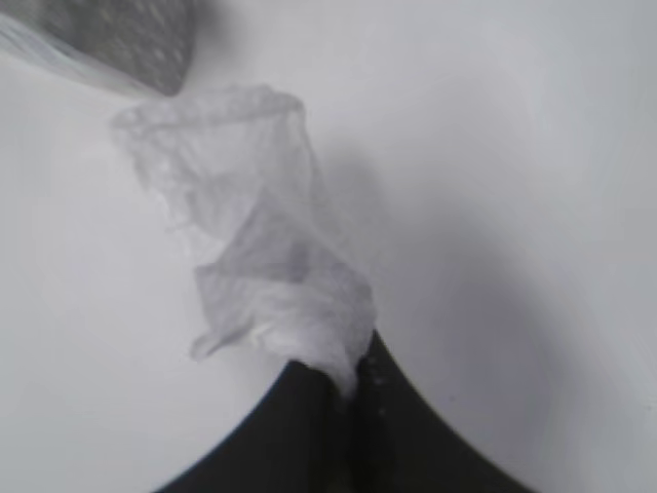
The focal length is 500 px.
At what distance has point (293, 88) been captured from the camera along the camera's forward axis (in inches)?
8.37

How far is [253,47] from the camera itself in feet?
0.696

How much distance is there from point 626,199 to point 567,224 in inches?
1.01

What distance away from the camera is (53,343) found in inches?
8.91

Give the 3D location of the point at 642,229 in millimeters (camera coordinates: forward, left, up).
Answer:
(211, -130, 0)

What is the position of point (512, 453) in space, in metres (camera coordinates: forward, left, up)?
(0.219, -0.079, -0.096)

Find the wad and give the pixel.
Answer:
(258, 258)

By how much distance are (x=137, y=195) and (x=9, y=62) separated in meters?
0.077

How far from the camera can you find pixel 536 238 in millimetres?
213

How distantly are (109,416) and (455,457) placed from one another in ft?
0.665

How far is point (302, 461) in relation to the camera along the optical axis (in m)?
0.068

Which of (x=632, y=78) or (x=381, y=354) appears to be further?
(x=632, y=78)

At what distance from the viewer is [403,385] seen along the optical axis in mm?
90

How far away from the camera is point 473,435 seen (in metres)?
0.219

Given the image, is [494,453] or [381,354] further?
[494,453]

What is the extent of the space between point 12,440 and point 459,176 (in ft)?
0.758

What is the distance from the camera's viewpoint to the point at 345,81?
0.694 feet
